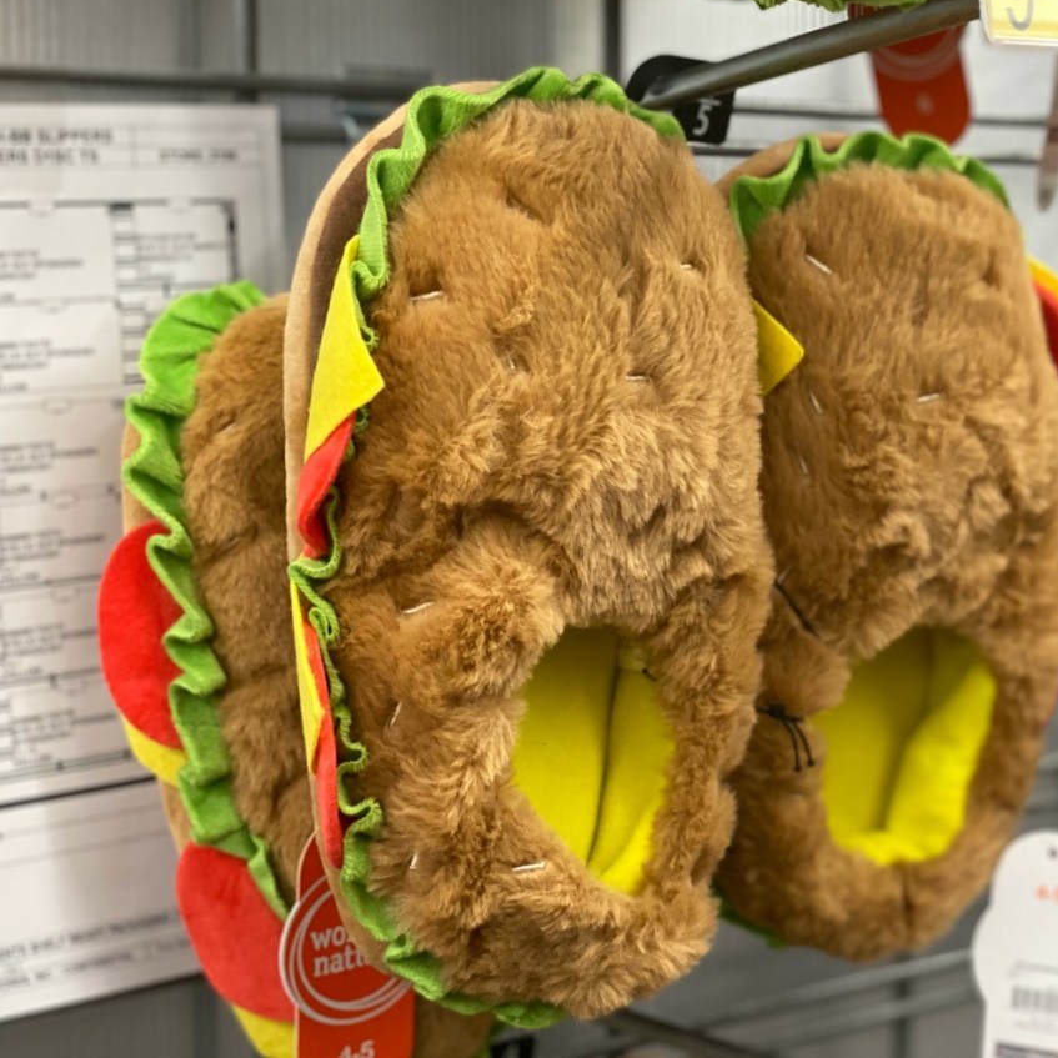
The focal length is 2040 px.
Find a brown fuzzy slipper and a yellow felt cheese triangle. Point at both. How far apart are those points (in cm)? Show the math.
Brown fuzzy slipper: pixel (522, 542), depth ≈ 54.1 cm
Yellow felt cheese triangle: pixel (340, 361), depth ≈ 52.7 cm
Gap in the image plane ≈ 6.6 cm
Depth gap = 54.1 - 52.7 = 1.4 cm
Straight-line distance = sqrt(gap in the image plane^2 + depth gap^2) = sqrt(6.6^2 + 1.4^2) = 6.7 cm
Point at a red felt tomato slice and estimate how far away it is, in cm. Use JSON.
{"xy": [139, 636], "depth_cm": 61.5}
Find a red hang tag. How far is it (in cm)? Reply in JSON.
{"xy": [921, 84], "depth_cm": 74.3}
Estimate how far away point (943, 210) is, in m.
0.648
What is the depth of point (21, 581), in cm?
68.2
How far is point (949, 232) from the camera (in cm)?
64.2
